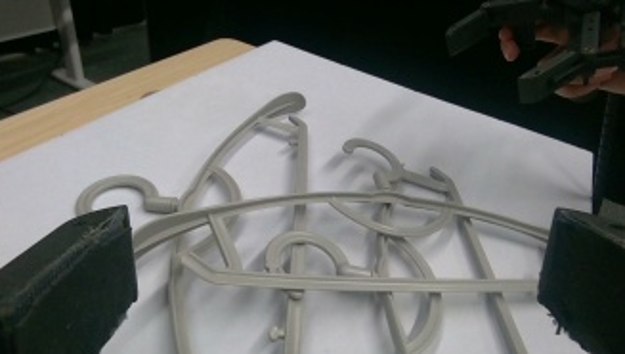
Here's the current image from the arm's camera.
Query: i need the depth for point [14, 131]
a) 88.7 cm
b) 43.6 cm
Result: b)
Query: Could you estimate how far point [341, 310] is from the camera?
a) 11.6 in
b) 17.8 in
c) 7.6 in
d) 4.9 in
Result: a)
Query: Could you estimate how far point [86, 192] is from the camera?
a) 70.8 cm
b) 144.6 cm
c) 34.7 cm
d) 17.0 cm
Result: c)
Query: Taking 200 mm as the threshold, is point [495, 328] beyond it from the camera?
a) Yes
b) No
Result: a)
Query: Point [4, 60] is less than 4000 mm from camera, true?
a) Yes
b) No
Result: a)
